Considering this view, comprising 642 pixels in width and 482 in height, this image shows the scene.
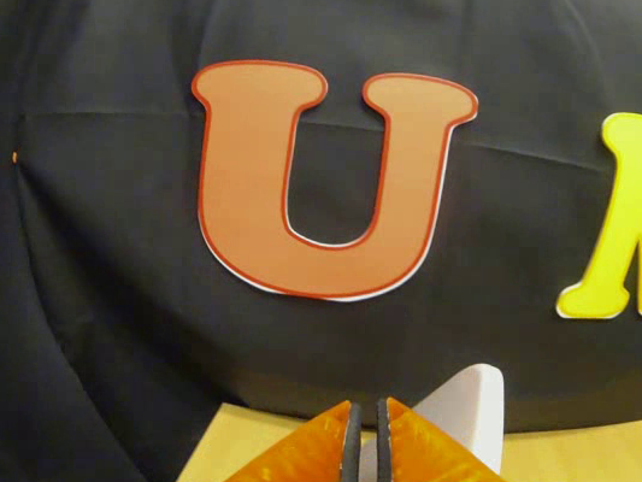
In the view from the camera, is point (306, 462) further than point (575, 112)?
No

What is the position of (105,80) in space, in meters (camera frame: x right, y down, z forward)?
(-0.268, -0.214, 0.373)

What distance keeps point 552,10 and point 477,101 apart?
0.562 feet

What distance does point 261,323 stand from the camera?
1.494ft

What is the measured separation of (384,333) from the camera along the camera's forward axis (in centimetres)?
43.9

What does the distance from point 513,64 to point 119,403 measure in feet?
2.498

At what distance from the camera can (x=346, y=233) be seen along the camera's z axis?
16.13 inches

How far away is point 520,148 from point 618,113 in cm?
13.7

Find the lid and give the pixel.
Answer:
(470, 413)

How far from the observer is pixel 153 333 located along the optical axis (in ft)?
1.579

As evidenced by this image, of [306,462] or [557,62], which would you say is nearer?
[306,462]

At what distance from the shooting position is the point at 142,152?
1.323 ft

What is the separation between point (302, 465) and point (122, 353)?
20.03 inches

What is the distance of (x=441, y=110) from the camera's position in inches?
14.18

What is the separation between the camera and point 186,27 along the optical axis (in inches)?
14.48

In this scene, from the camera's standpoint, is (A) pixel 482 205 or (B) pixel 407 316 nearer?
(A) pixel 482 205

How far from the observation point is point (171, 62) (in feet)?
1.245

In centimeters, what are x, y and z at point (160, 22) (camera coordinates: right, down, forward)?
(-20.5, -29.2, 36.3)
